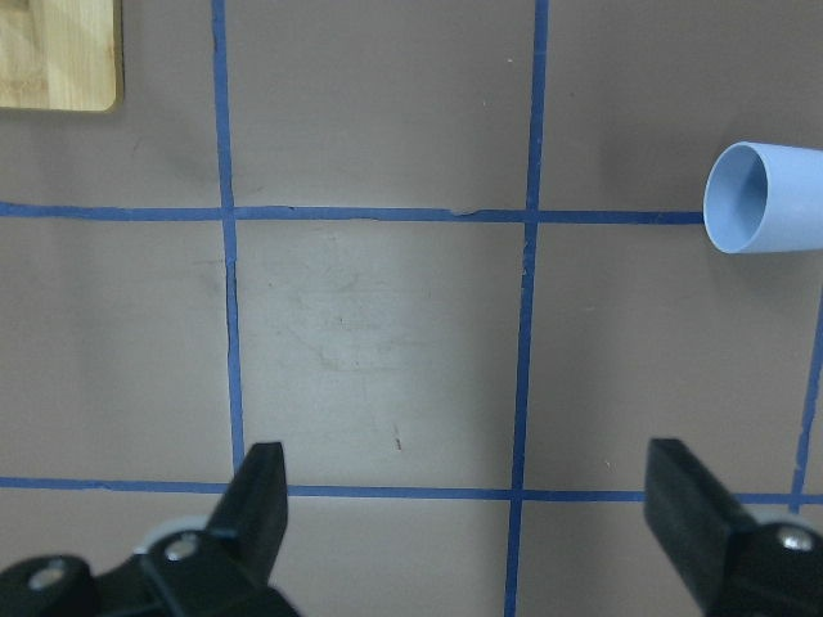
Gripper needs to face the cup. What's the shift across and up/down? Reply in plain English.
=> 8.9 inches to the right and 2.3 inches up to line up with the cup.
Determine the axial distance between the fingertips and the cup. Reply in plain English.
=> About 12.5 inches, forward only.
